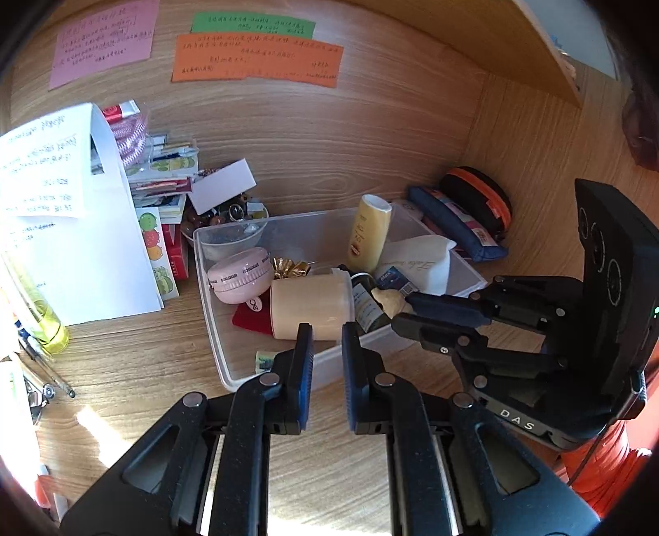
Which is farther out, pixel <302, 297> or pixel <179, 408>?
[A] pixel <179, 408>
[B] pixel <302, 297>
B

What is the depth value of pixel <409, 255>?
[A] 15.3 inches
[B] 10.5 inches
B

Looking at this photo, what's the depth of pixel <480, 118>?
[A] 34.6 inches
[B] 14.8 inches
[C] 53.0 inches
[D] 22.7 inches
B

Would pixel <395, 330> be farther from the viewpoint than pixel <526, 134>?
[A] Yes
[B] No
B

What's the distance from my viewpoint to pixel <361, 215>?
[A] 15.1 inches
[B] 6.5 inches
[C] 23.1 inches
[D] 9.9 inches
D

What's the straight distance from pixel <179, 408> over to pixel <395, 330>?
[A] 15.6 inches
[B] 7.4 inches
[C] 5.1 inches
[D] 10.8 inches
C

